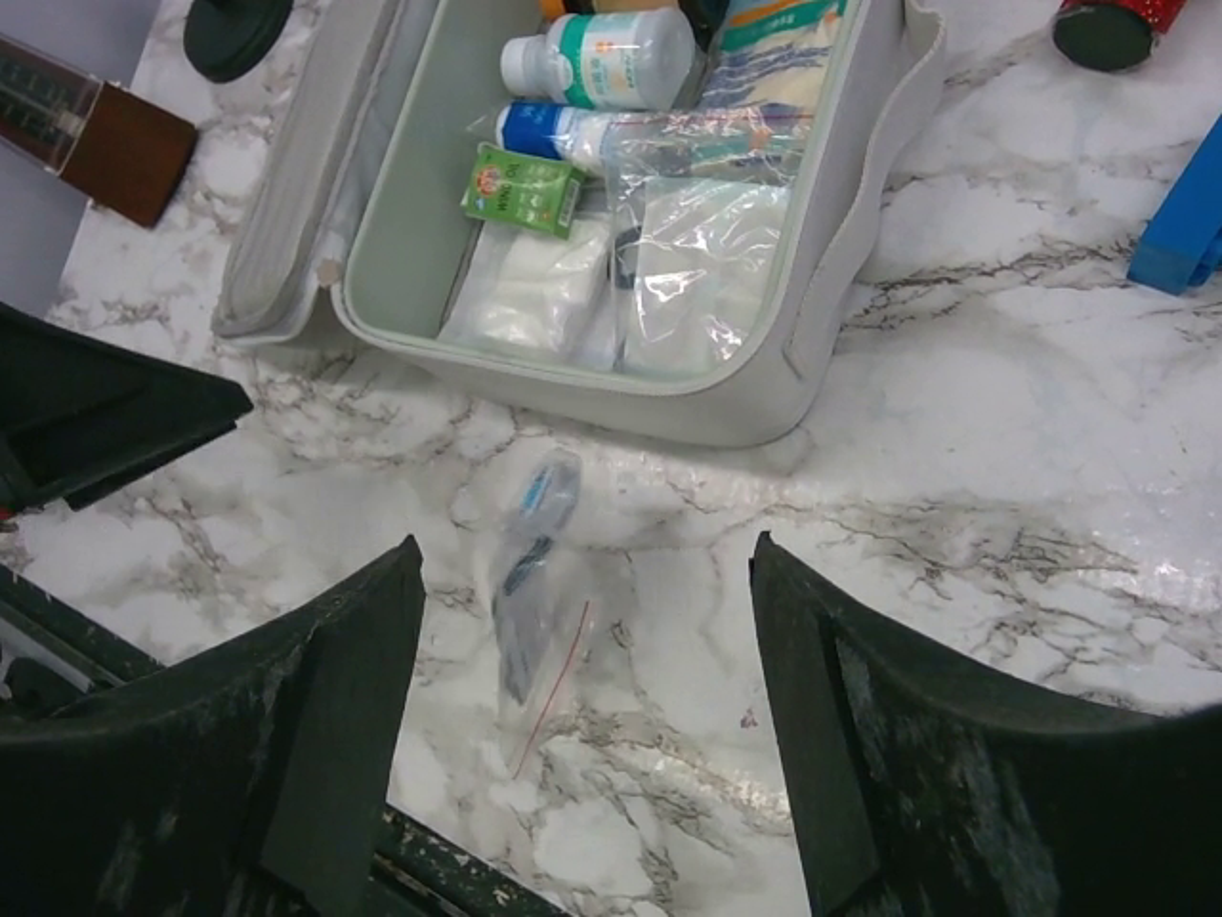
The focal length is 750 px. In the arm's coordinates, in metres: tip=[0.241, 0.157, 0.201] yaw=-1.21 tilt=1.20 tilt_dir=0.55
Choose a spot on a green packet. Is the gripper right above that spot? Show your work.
Green packet: pixel (516, 190)
Going straight down, the gripper lands at: (806, 621)
Gap right in the picture ≈ -0.114 m
Gap up in the picture ≈ 0.213 m
Picture right, in the arm's axes = (cos(yaw), sin(yaw)) = (cos(-1.21), sin(-1.21)) = (0.353, -0.936)
Picture up, in the arm's axes = (-sin(yaw), cos(yaw)) = (0.936, 0.353)
Move = gap right × picture right + gap up × picture up = -0.114 × (0.353, -0.936) + 0.213 × (0.936, 0.353) = (0.159, 0.182) m
Goal = tip + move = (0.241, 0.157) + (0.159, 0.182) = (0.400, 0.339) m
Distance to move = √(0.159² + 0.182²) = 0.242 m
Lined up (within 0.02 m)? 0.242 ≥ 0.02, so no
